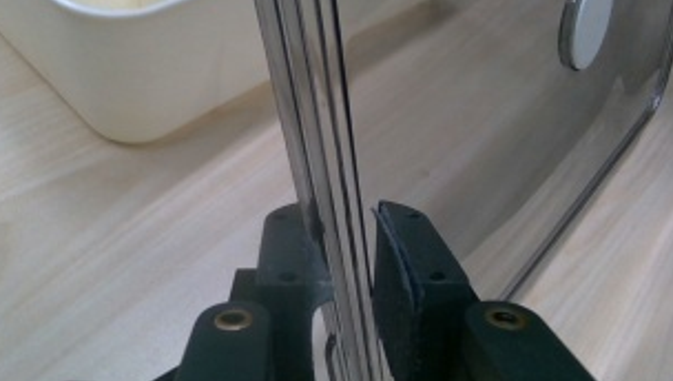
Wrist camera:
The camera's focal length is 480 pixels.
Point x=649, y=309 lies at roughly 24.6 centimeters from the camera.
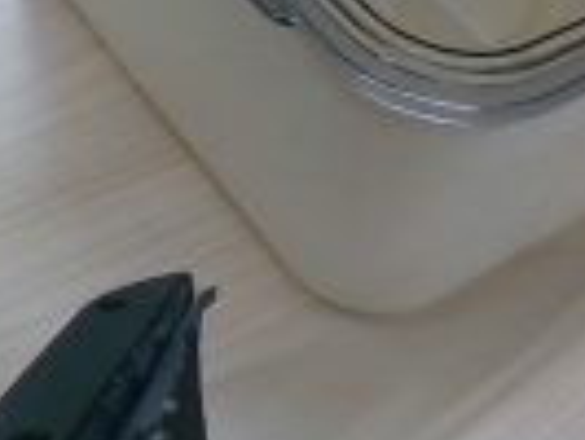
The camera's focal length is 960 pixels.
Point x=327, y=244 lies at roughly 21.1 centimeters from the camera.
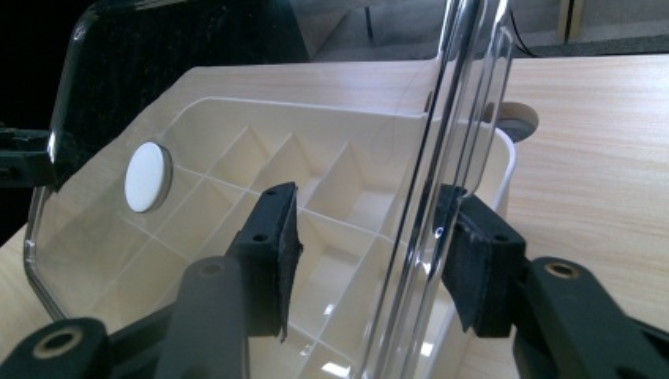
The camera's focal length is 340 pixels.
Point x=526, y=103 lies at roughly 27.6 centimeters from the camera.
